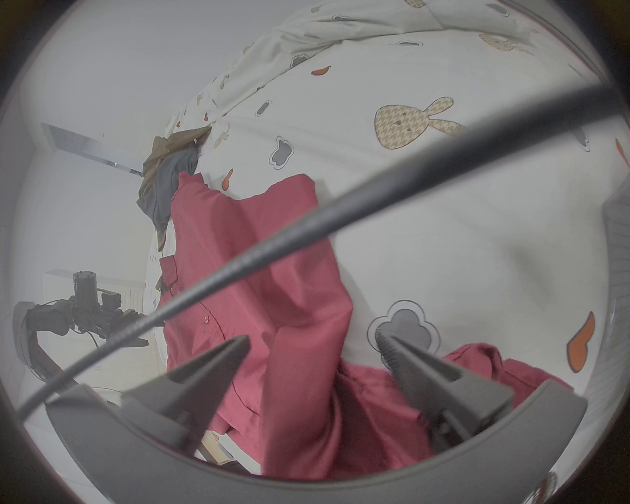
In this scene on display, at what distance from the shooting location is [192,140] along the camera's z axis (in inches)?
18.83

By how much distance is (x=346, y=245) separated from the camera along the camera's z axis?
13.2 centimetres

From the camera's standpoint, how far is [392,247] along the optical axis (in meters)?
0.112

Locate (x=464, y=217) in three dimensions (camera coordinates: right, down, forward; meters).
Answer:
(0.098, -0.023, 0.087)

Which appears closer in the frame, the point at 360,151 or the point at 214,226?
the point at 360,151

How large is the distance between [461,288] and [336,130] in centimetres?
18.1

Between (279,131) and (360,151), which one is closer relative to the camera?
(360,151)

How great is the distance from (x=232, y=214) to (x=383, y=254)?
0.171 m

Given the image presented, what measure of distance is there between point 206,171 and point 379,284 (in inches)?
18.35

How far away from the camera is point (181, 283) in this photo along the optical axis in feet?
1.020

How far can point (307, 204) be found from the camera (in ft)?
0.451

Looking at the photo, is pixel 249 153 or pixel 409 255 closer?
pixel 409 255

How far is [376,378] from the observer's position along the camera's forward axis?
0.099 meters

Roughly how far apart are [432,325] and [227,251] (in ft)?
0.603

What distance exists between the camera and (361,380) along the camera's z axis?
10.1 centimetres

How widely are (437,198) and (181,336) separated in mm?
430

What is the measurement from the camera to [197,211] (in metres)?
0.196

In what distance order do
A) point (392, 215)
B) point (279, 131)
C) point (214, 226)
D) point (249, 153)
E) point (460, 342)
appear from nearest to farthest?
point (460, 342) → point (392, 215) → point (214, 226) → point (279, 131) → point (249, 153)

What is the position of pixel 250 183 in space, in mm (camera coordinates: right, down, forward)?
(-92, -100, 227)

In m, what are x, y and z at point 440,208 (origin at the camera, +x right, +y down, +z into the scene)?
(0.085, -0.029, 0.096)

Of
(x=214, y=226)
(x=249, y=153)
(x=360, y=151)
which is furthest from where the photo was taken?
(x=249, y=153)

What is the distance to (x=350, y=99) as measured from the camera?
153 millimetres

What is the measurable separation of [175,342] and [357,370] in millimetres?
395
